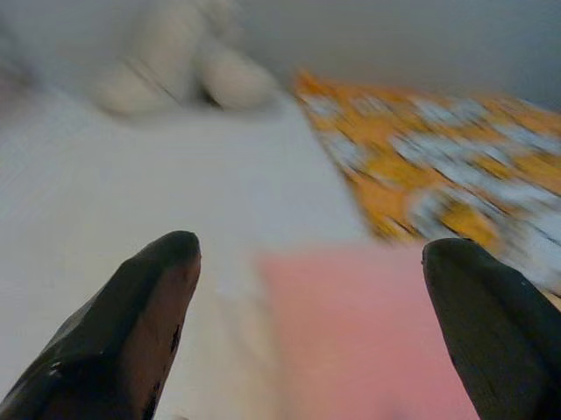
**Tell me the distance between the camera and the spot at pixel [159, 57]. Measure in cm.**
The spot at pixel [159, 57] lies at roughly 89.3 centimetres from the camera.

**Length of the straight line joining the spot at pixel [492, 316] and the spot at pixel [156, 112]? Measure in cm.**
The segment joining the spot at pixel [492, 316] and the spot at pixel [156, 112] has a length of 93.3 centimetres.

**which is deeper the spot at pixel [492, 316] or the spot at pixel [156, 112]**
For the spot at pixel [492, 316] versus the spot at pixel [156, 112], the deeper object is the spot at pixel [156, 112].

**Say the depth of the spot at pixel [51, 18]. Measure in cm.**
The spot at pixel [51, 18] sits 91.8 centimetres from the camera.

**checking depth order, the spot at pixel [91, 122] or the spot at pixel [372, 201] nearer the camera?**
Out of the spot at pixel [91, 122] and the spot at pixel [372, 201], closest to the camera is the spot at pixel [372, 201].

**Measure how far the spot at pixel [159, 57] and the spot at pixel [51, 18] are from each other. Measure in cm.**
Measured in 3D, the distance from the spot at pixel [159, 57] to the spot at pixel [51, 18] is 30.8 centimetres.

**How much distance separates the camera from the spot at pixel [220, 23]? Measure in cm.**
The camera sees the spot at pixel [220, 23] at a depth of 86.9 centimetres.

